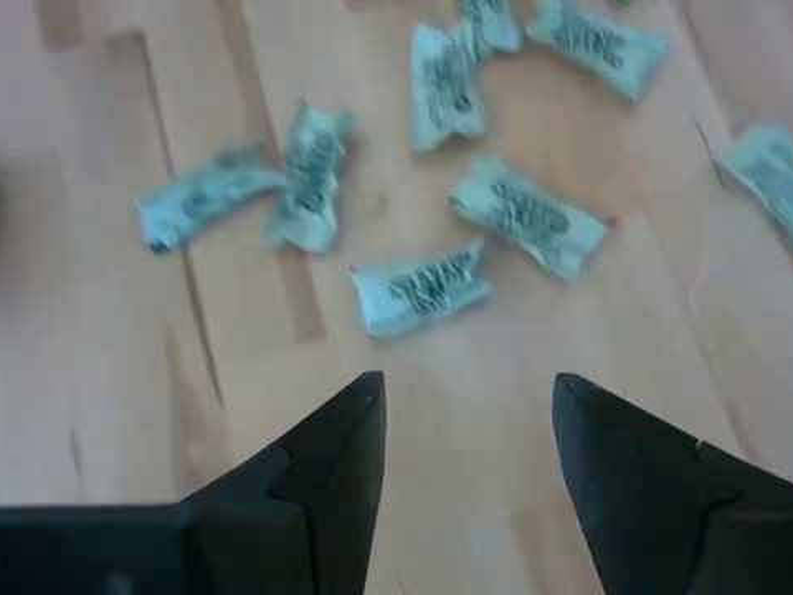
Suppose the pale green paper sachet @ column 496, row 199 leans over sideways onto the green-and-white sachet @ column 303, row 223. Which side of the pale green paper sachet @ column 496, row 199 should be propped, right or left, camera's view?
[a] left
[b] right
a
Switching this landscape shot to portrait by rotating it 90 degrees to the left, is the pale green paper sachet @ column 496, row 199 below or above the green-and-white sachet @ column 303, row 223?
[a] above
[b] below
a
